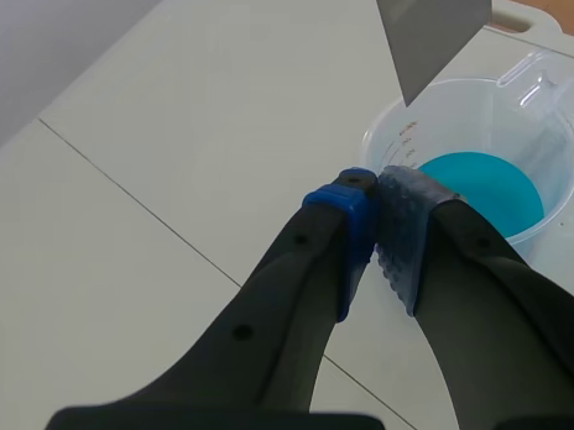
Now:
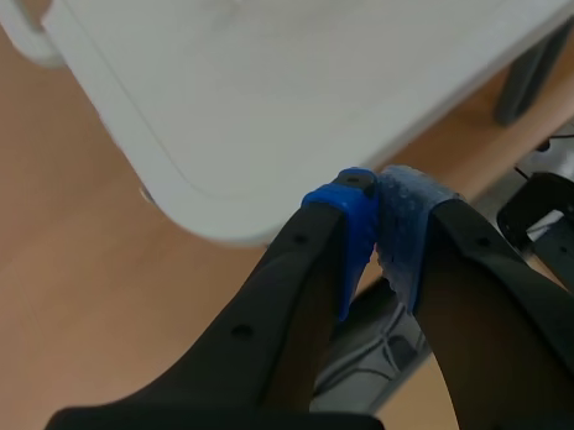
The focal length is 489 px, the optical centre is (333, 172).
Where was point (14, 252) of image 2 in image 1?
out of view
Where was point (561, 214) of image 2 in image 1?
out of view
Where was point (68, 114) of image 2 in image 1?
out of view
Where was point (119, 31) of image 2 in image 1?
out of view
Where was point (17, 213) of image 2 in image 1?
out of view
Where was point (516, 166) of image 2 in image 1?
out of view
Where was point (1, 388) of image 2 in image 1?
out of view
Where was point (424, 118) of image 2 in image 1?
out of view
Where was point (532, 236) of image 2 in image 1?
out of view
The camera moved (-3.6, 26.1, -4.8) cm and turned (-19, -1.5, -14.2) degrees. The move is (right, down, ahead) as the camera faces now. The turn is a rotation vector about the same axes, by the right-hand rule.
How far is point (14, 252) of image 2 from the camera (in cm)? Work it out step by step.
In image 1: out of view, so can't triangulate
Depth ≈ 52.9 cm
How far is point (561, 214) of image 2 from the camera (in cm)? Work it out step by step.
In image 1: out of view, so can't triangulate
Depth ≈ 44.2 cm
